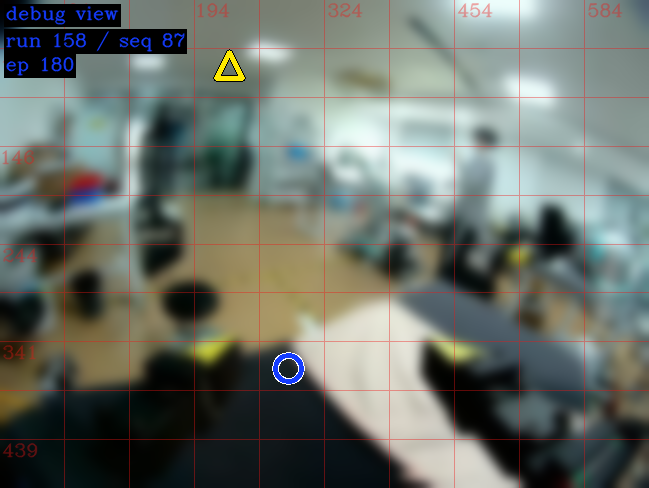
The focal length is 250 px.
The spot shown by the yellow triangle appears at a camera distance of 8.9 ft.
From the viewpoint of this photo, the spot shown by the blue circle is 1.2 ft away.
